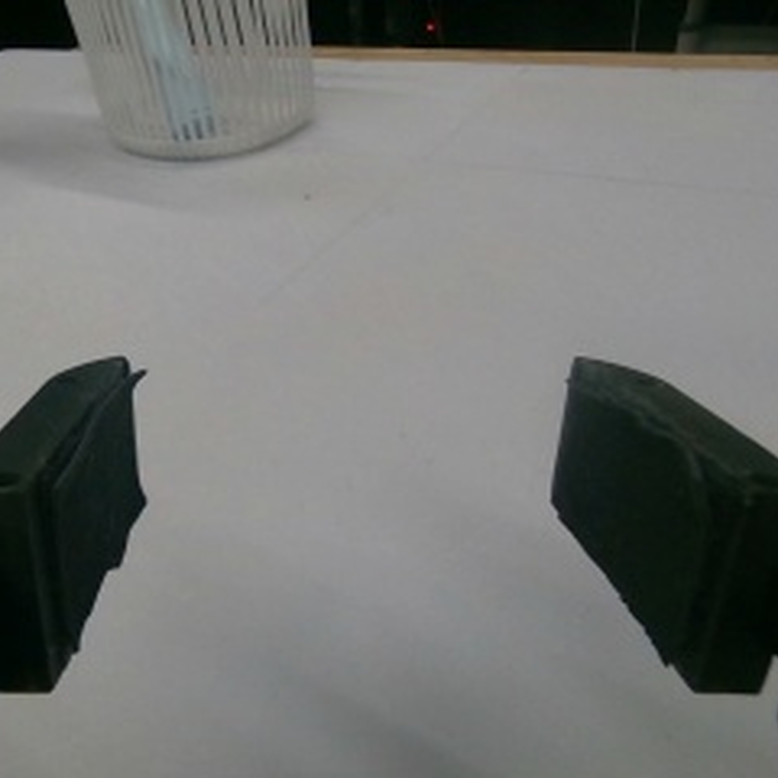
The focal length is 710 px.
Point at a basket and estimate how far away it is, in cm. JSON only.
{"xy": [196, 76], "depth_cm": 33.6}
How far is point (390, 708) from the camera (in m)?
0.135
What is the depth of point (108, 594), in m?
0.164
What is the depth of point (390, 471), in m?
0.182
